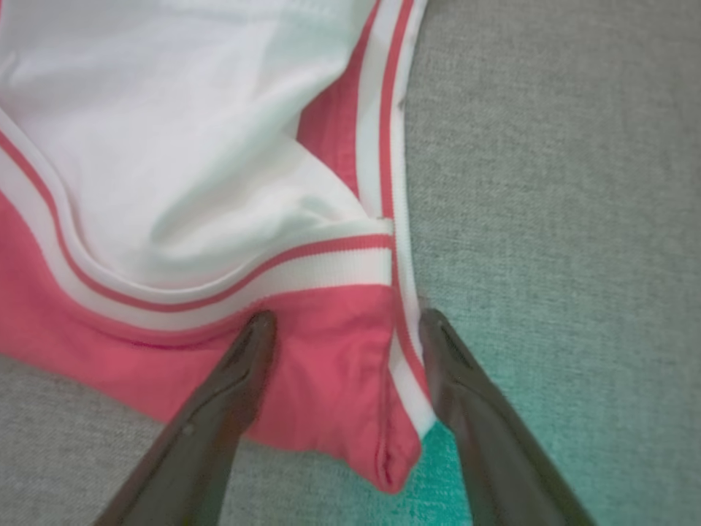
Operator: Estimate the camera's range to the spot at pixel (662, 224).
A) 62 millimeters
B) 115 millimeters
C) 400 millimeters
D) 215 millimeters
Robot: B
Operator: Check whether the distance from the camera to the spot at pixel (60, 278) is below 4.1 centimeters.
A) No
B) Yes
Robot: A
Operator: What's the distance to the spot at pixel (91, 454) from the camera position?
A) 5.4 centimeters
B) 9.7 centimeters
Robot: B
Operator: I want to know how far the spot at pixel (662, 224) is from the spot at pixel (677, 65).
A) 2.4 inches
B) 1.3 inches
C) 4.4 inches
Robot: A
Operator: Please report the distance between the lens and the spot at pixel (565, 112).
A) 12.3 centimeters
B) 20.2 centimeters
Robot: A
